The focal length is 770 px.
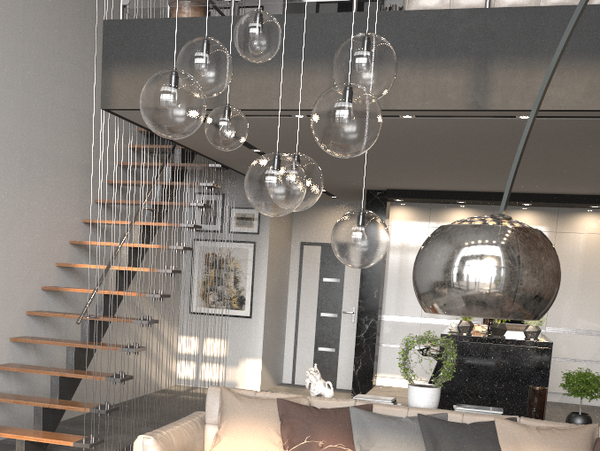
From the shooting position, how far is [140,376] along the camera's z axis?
9129mm

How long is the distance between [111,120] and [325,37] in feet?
12.1

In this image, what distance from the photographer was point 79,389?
25.3ft

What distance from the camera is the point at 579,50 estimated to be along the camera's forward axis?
16.4 ft

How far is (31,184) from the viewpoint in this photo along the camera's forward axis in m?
6.91

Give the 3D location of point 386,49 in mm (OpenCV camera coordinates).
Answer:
(302, -608, 2937)

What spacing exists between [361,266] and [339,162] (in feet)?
14.7

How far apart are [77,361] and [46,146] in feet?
6.58

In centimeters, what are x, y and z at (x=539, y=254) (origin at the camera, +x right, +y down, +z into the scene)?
(49, 6, 164)

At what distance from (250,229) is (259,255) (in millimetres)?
363

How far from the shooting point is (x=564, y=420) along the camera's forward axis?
797cm

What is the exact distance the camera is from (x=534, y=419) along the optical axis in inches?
177

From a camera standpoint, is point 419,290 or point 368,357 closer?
point 419,290

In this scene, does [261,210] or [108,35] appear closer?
[261,210]

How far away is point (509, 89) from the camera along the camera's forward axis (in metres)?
5.06

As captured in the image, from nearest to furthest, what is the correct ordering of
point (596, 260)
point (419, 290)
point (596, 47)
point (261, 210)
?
1. point (419, 290)
2. point (261, 210)
3. point (596, 47)
4. point (596, 260)

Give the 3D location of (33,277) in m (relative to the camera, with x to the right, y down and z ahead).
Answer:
(-2.40, 0.46, 6.91)

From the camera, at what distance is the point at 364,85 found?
115 inches

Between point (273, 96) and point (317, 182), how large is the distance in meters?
2.25

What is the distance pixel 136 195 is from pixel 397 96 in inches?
179

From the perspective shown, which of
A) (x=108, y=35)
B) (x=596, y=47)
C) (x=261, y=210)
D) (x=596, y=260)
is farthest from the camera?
(x=596, y=260)

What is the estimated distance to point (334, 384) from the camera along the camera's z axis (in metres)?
11.0

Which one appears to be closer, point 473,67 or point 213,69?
point 213,69
